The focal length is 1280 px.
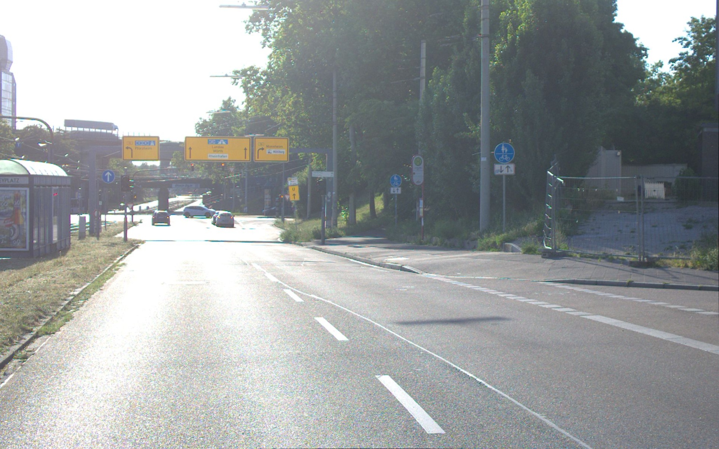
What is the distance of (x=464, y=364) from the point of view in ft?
39.7

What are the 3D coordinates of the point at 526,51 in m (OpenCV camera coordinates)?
(6.00, -5.92, 45.47)

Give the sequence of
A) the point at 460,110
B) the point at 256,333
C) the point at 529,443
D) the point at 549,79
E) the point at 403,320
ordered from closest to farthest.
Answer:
the point at 529,443, the point at 256,333, the point at 403,320, the point at 549,79, the point at 460,110

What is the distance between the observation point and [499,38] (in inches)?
1702

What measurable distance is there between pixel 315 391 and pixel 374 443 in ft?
7.69

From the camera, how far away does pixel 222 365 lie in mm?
12327

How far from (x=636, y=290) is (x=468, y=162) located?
28.7m

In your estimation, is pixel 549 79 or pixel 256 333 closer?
pixel 256 333

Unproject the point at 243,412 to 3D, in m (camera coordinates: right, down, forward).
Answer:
(-0.84, 1.40, 9.42)

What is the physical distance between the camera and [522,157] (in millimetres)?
37789

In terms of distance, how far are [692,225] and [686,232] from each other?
2039 millimetres

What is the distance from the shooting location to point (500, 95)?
4336 cm

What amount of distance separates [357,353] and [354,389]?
2.62m

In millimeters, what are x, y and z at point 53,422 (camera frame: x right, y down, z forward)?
(-2174, 1446, 9195)

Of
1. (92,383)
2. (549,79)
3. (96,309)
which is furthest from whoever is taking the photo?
(549,79)

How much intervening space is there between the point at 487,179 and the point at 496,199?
1.71 meters

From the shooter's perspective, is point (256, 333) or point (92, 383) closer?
point (92, 383)

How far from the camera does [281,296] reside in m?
21.2

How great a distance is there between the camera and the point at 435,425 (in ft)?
28.9

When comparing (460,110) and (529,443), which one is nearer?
(529,443)

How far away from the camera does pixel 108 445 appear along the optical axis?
8204mm

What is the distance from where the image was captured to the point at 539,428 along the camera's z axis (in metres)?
8.62

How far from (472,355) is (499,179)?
101 ft
